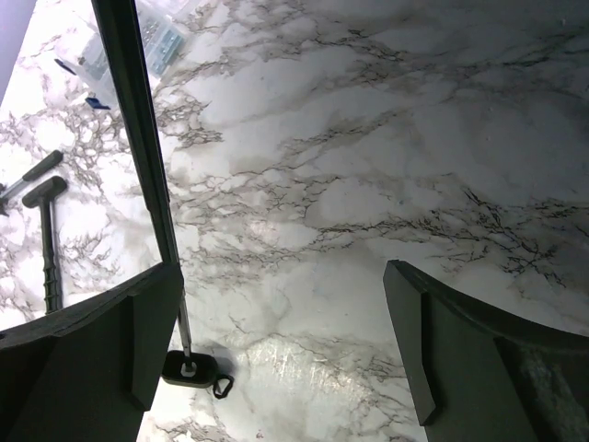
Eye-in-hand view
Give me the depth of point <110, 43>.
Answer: About 10.0 cm
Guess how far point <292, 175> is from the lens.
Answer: About 36.2 cm
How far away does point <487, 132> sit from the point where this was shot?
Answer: About 28.9 cm
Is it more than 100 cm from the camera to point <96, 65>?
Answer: Nope
